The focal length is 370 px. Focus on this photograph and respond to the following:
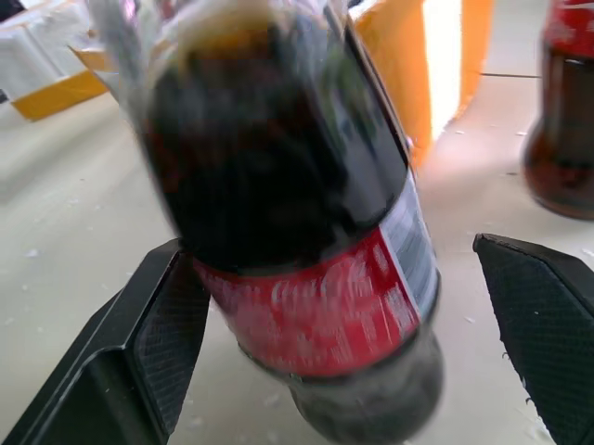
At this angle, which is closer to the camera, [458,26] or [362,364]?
[362,364]

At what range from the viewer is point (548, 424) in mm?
69

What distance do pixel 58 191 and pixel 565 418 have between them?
378 millimetres

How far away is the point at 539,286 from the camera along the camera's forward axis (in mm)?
72

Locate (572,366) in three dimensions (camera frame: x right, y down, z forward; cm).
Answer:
(4.9, 2.5, 6.3)

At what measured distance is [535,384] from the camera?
2.88 inches

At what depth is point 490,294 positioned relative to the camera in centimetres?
9.0

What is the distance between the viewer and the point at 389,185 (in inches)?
2.50

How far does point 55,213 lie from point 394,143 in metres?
0.323

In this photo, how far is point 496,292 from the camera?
0.288 ft

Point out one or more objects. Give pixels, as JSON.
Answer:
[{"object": "bottle", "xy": [297, 222]}]

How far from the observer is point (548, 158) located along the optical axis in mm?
150

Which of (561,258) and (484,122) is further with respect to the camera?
(484,122)

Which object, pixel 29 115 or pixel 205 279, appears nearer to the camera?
pixel 205 279

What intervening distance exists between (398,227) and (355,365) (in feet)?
0.092

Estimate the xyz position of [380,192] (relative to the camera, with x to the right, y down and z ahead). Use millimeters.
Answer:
(15, -5, 62)

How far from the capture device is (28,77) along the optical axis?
463mm

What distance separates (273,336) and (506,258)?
56 mm
